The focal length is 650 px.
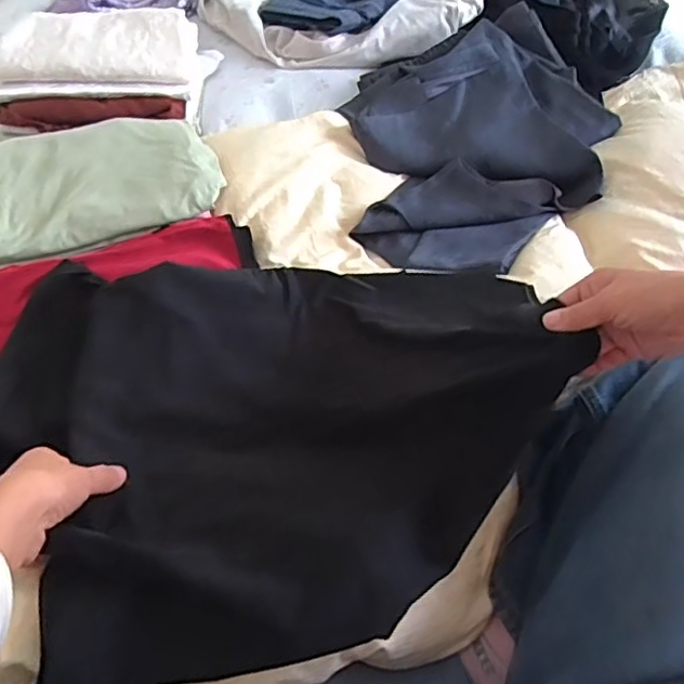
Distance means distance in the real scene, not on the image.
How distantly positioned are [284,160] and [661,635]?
0.643m

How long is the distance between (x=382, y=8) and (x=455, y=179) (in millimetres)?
381

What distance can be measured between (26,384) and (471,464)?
1.301 feet

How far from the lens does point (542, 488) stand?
58.6 cm

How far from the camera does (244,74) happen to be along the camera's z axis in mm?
987

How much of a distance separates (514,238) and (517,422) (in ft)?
1.009

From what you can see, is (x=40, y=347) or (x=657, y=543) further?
(x=40, y=347)

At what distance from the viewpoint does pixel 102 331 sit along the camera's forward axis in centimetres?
61.7

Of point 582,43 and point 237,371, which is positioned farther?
point 582,43

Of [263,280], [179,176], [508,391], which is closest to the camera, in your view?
[508,391]

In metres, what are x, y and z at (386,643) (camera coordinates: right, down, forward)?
(0.036, 0.225, 0.521)

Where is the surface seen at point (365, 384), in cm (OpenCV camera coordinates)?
(2.2, 3.6, 58.8)

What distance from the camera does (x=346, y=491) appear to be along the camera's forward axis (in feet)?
1.794

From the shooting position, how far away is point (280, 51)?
3.241 feet

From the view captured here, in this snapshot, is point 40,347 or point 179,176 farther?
point 179,176

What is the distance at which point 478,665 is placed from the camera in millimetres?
580

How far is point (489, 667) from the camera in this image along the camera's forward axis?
0.576 metres

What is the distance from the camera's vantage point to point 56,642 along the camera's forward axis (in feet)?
1.540

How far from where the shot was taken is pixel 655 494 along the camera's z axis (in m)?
0.499

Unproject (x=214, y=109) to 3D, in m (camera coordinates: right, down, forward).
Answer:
(-0.189, -0.347, 0.945)

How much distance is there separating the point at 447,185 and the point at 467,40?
0.943 ft

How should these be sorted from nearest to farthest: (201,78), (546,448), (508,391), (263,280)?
(508,391) → (546,448) → (263,280) → (201,78)
